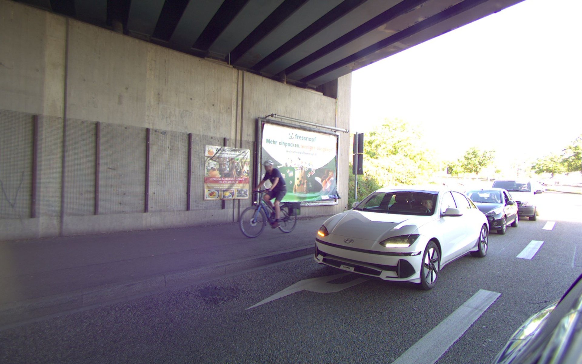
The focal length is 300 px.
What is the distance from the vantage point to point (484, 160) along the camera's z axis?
1965 inches

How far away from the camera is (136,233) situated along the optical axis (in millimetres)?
6860

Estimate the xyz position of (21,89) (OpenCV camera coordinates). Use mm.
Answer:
(-5204, -1674, 5897)

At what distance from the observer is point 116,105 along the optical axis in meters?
6.96

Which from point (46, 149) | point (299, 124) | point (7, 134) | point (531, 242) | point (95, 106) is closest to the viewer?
point (7, 134)

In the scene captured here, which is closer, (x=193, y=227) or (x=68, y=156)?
(x=68, y=156)

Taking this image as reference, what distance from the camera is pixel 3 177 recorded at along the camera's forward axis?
5750mm

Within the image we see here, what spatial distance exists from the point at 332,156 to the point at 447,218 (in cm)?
689

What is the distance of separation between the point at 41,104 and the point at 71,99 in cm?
53

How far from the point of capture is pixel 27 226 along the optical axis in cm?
597

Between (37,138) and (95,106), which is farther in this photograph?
(95,106)

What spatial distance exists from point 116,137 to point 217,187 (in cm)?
282

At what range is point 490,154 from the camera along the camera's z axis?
159 ft

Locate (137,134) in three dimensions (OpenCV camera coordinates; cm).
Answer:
(-361, -101, 724)

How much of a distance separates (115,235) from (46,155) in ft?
6.79

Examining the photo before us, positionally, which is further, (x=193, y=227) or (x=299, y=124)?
(x=299, y=124)

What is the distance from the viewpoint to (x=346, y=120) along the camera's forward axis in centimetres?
1233

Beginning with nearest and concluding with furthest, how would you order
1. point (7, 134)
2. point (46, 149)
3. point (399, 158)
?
1. point (7, 134)
2. point (46, 149)
3. point (399, 158)

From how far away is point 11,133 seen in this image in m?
5.81

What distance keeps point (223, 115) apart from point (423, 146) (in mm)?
51262

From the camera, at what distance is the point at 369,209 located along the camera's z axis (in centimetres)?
534

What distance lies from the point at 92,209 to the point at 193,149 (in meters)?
2.70

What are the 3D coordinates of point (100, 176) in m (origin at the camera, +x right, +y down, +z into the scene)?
(-4.20, -0.03, 6.78)
